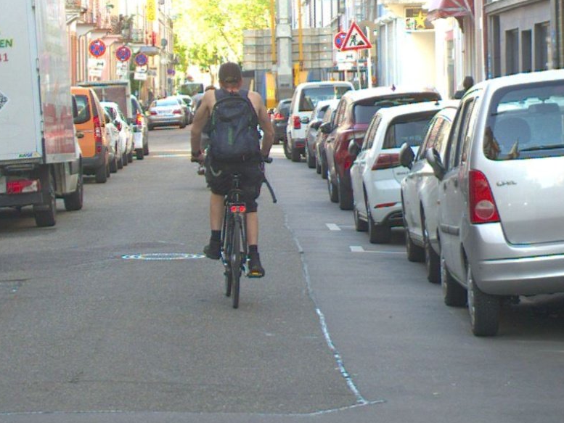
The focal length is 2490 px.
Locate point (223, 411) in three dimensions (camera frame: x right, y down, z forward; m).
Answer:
(-0.29, 0.97, 12.30)

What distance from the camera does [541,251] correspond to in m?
15.6

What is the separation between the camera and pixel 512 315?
1577 cm

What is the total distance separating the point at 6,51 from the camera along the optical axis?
98.6 feet

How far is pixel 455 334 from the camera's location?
53.8 ft

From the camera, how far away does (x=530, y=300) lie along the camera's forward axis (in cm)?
1582

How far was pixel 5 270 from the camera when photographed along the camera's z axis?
22.9 meters

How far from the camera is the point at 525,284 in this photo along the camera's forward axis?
15589 millimetres

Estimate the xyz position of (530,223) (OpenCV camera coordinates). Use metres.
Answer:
(1.56, 0.08, 15.63)

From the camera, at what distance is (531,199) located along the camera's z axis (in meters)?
15.5

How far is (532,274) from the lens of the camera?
15.5 meters

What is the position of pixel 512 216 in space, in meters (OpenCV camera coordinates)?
(1.44, 0.03, 15.52)
